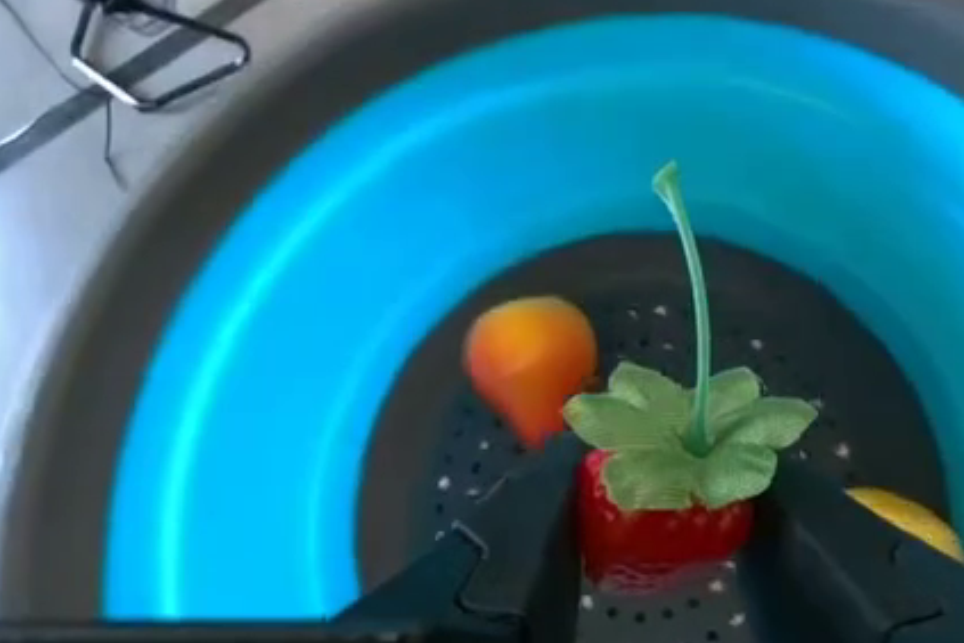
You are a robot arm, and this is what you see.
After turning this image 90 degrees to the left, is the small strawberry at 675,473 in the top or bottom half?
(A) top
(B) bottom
(A)
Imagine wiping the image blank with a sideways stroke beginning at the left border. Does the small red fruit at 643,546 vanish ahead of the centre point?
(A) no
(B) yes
(A)
